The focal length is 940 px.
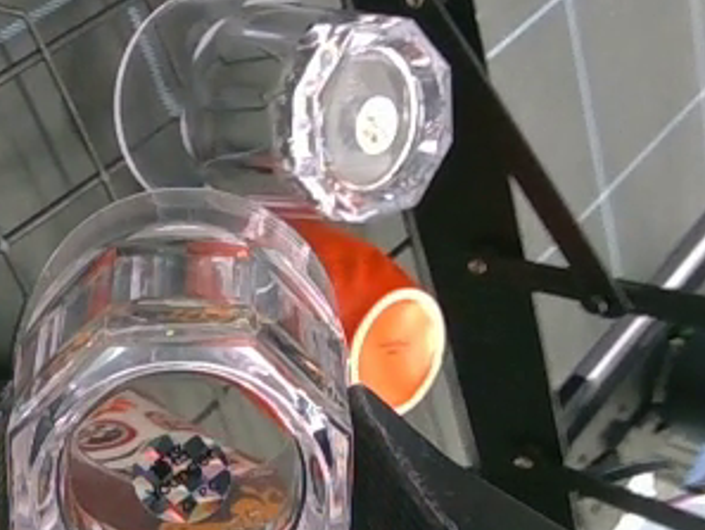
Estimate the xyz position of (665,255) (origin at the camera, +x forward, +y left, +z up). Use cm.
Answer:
(55.5, -17.3, 0.5)

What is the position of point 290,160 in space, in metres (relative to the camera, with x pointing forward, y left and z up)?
(0.212, 0.014, 0.024)

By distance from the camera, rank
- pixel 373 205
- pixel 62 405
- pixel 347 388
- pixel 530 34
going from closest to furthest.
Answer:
1. pixel 62 405
2. pixel 347 388
3. pixel 373 205
4. pixel 530 34

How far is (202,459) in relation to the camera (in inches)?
5.07

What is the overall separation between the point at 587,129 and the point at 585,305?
7.66 inches

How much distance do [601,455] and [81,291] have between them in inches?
17.35

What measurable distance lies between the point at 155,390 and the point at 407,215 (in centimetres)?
26.1

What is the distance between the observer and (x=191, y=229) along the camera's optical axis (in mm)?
155

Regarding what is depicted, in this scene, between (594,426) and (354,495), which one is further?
(594,426)

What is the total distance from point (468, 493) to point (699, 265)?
1.659 ft

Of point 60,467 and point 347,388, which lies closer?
point 60,467

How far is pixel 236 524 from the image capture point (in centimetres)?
12.9

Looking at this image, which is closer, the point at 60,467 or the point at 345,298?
the point at 60,467

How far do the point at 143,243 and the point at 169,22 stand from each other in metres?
0.127

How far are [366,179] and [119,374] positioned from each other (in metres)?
0.116

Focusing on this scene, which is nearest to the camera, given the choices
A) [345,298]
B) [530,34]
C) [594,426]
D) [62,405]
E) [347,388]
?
[62,405]

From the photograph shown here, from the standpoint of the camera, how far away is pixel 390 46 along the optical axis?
225mm

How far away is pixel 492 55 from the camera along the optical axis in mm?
406

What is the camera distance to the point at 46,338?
0.433 ft

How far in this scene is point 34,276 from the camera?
0.873 feet

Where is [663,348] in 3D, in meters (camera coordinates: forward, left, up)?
(0.542, -0.168, -0.046)

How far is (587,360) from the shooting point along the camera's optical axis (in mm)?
519

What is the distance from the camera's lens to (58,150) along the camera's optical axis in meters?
0.265
